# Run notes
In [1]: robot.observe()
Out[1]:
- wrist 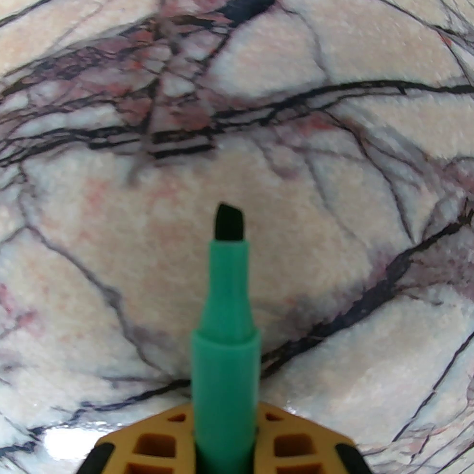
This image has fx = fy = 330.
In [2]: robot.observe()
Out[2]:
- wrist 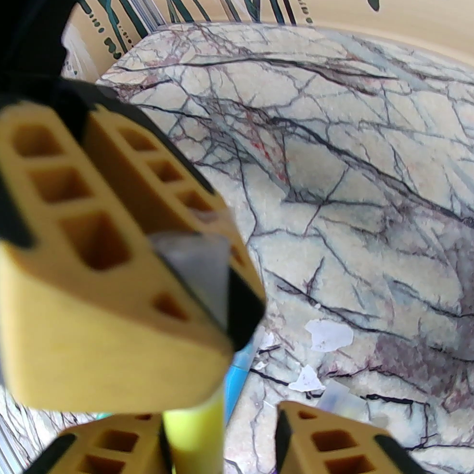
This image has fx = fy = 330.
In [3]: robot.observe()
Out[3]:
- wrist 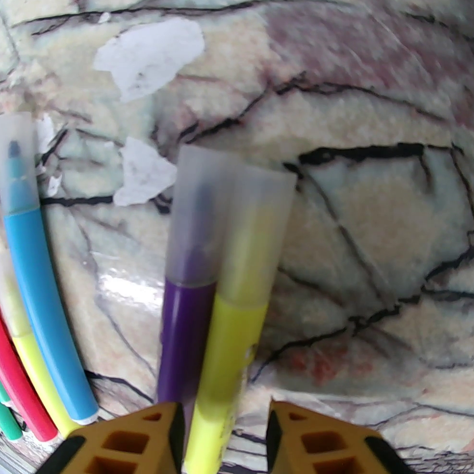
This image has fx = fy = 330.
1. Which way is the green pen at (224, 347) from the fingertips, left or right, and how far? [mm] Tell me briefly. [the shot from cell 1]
Roughly 3 mm left.
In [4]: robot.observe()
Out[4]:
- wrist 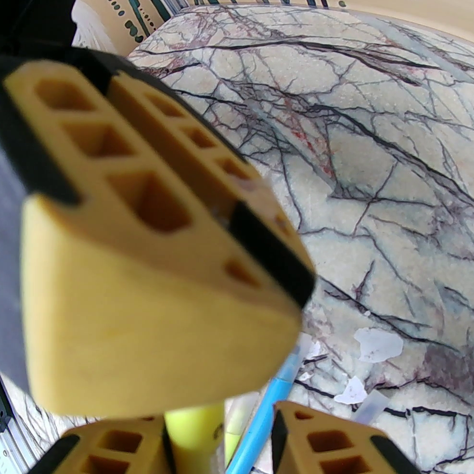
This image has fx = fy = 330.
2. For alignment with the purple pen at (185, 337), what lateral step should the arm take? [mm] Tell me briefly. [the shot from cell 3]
Approximately 14 mm left.
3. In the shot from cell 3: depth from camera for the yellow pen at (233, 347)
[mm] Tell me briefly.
Around 86 mm.
